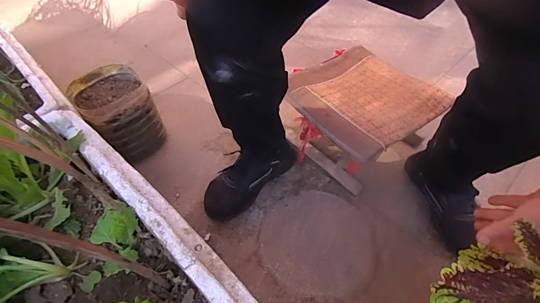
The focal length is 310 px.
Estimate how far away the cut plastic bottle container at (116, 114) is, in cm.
79.1
